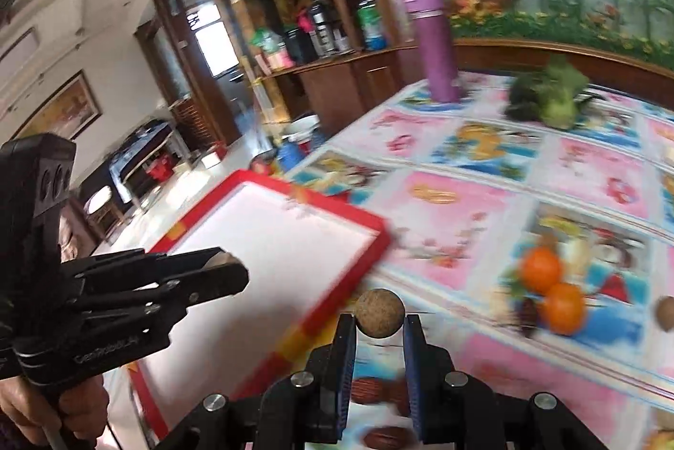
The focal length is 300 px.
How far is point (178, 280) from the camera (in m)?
0.13
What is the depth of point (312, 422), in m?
0.07
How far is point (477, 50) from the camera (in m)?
1.01
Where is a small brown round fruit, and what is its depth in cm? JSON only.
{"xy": [380, 312], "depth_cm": 11.8}
